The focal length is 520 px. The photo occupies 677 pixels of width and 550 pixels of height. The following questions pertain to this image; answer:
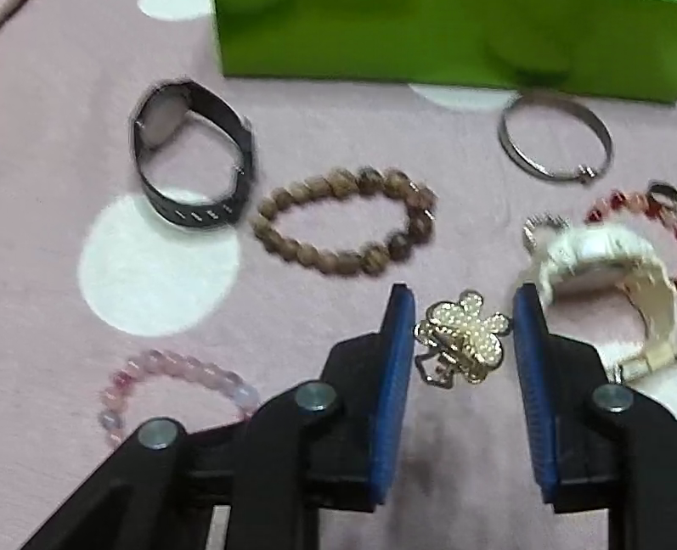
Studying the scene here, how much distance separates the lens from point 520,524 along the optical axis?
0.16m

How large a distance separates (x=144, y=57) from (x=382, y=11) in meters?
0.15

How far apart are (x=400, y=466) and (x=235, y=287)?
3.55 inches

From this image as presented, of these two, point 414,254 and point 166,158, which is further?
point 166,158

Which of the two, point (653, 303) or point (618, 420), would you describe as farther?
point (653, 303)

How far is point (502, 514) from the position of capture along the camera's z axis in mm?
158

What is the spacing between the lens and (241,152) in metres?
0.21

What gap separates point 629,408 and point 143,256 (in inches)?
7.42

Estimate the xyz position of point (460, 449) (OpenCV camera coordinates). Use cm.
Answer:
(3.9, 6.2, 17.1)

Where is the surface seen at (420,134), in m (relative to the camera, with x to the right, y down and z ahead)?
(0.039, -0.068, 0.244)

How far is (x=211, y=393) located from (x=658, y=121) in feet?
0.90

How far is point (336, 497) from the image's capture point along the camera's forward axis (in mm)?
77

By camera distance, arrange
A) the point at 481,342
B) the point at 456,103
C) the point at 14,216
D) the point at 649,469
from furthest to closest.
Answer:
the point at 456,103 → the point at 14,216 → the point at 481,342 → the point at 649,469

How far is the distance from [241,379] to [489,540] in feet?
0.33

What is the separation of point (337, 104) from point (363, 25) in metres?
0.04

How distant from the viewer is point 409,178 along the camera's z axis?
230mm

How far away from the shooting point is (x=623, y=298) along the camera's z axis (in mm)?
197

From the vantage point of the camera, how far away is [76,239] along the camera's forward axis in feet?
0.70

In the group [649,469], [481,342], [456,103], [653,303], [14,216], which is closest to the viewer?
[649,469]

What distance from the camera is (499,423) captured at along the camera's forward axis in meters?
0.17

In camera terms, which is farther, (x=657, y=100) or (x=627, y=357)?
(x=657, y=100)

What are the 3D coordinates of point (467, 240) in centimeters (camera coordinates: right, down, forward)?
(5.4, -1.4, 21.4)

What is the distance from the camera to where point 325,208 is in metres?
0.22
